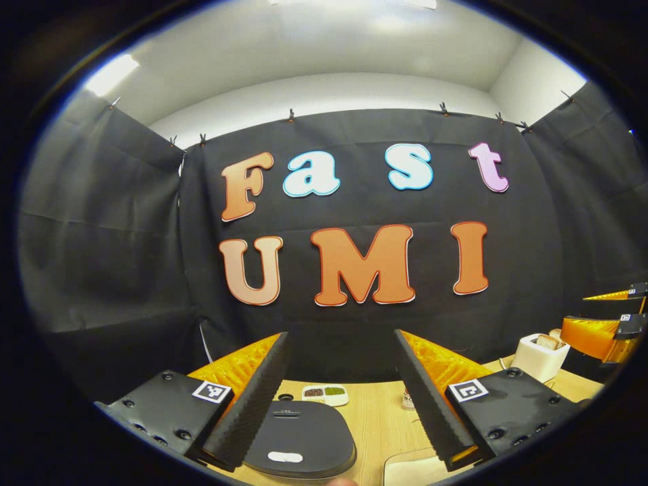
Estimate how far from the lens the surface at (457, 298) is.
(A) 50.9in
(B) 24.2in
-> (B) 24.2in
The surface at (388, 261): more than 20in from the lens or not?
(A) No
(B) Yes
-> (B) Yes
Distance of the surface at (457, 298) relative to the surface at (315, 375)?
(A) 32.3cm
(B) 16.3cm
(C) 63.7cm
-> (C) 63.7cm
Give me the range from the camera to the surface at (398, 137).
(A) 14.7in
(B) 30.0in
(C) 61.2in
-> (B) 30.0in
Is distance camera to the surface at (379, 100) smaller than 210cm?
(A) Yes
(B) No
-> (A) Yes
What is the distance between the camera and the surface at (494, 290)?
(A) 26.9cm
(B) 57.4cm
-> (B) 57.4cm
